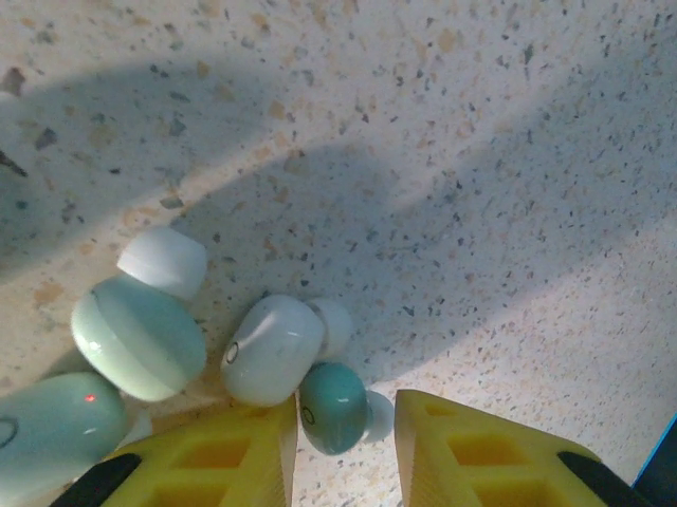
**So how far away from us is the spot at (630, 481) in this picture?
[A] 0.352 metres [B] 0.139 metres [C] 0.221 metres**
A

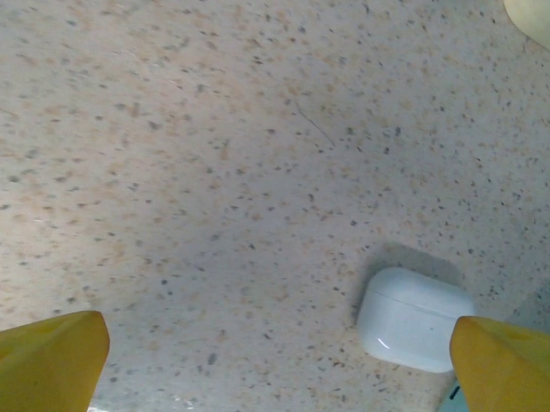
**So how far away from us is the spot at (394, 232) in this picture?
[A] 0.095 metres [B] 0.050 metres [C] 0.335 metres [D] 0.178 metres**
D

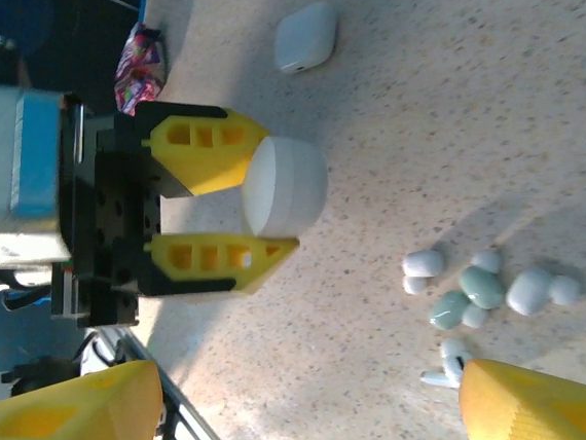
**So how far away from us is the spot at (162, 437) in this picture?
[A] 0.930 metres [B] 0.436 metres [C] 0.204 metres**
B

